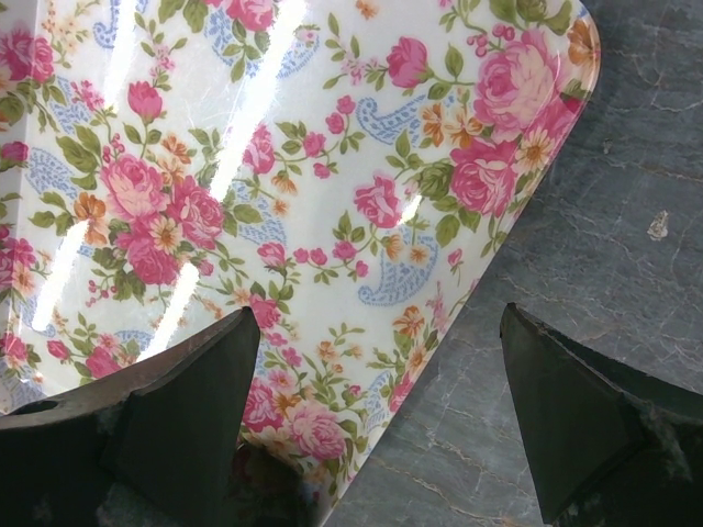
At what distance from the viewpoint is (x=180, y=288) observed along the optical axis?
0.225 m

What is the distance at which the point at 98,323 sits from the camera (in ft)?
0.821

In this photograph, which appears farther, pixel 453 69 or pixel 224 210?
pixel 224 210

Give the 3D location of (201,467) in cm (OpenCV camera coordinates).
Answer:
(-3.2, 4.4, 10.5)

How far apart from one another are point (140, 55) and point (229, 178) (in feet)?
0.187

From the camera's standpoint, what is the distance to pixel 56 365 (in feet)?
0.895

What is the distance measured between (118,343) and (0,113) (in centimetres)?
11.6

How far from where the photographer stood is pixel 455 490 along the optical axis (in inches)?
8.85

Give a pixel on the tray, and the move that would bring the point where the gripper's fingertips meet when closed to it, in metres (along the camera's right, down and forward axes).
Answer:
[194,165], offset (-0.072, -0.058, 0.050)

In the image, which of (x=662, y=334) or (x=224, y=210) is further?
(x=224, y=210)

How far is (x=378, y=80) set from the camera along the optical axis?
0.165m

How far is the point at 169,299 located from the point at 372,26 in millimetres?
151

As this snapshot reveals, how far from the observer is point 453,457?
0.218 m

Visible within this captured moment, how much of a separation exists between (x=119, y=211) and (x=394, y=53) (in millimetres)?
141

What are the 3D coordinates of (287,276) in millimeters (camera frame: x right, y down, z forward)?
(-27, 5, 205)

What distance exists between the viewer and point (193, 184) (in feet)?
0.664

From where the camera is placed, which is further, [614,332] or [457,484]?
[457,484]

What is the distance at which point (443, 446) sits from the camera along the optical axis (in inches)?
8.56
